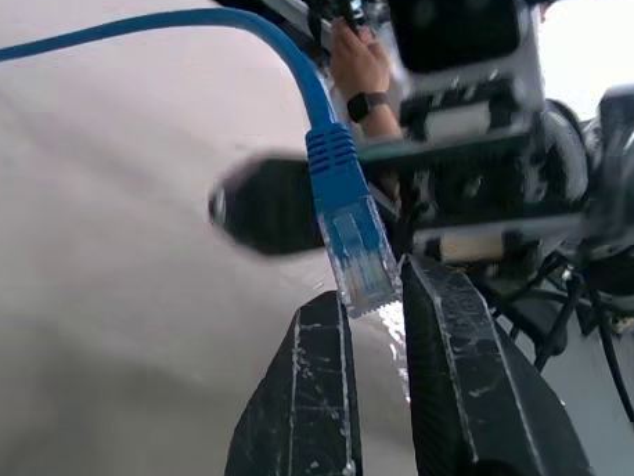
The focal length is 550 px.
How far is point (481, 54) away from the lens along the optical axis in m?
0.171

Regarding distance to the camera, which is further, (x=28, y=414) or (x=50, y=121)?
(x=50, y=121)

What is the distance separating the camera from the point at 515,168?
15.8 cm

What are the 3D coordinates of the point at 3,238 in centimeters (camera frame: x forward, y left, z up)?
(16.1, 9.2, 0.0)

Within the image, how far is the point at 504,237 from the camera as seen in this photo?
0.163 meters

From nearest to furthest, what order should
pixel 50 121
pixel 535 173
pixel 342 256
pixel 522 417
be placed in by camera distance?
pixel 522 417 → pixel 342 256 → pixel 535 173 → pixel 50 121

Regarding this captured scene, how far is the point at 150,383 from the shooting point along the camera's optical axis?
151 mm

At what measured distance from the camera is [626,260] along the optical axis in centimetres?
29.0

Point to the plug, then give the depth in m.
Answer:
[359,246], 0.103 m

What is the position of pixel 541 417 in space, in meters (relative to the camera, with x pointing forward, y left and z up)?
(0.060, -0.025, -0.020)

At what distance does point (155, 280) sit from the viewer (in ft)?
0.613

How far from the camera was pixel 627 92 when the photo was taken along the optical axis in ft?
0.526

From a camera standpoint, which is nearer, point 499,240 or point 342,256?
point 342,256

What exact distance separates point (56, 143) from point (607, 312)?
0.308 meters

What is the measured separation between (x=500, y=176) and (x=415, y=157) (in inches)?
1.03

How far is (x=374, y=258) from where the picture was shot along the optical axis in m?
0.101

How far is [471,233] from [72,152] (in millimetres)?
154

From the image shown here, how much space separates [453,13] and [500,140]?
0.041m
